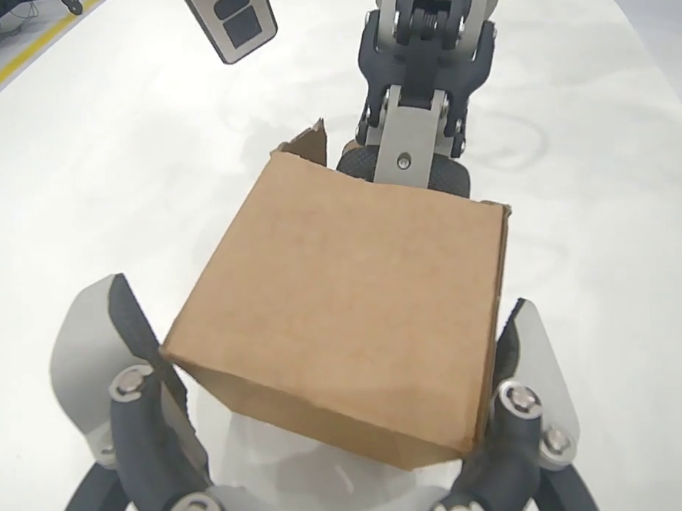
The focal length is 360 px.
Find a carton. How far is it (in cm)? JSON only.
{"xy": [354, 304], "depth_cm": 9.6}
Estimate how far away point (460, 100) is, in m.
0.13
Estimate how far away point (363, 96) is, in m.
0.28
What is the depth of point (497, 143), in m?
0.25
